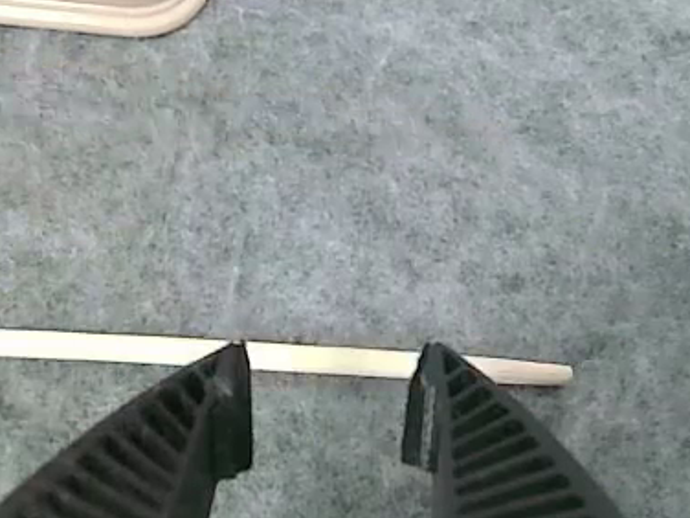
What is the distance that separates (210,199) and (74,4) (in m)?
0.060

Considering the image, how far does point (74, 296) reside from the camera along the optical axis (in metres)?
0.177

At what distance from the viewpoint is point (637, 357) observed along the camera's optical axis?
0.604 ft

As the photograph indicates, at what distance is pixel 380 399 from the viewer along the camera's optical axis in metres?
0.176

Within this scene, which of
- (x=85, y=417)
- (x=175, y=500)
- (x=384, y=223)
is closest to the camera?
(x=175, y=500)

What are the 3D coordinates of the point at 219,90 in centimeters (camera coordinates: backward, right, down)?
(-19.9, -3.1, -4.1)

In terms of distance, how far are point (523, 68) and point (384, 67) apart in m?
0.036

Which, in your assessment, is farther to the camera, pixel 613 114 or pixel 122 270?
pixel 613 114

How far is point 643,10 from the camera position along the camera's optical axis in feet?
0.724

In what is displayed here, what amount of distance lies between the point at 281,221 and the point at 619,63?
0.320ft

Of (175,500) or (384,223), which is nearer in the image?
(175,500)

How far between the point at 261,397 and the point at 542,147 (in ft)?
0.297

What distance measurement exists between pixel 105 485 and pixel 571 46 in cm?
16.8

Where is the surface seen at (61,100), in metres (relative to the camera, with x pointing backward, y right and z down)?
(-0.194, -0.068, -0.038)

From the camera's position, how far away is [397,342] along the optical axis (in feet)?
0.595

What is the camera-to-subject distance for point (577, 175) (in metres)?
0.200

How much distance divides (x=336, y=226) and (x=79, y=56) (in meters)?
0.077

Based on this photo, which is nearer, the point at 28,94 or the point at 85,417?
the point at 85,417

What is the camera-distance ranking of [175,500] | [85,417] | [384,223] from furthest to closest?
[384,223]
[85,417]
[175,500]

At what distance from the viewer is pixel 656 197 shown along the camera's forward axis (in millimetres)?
199

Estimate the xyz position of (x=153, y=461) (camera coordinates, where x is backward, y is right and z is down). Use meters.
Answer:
(-0.102, -0.024, 0.025)

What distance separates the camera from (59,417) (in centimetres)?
16.7

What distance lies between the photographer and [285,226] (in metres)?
0.189
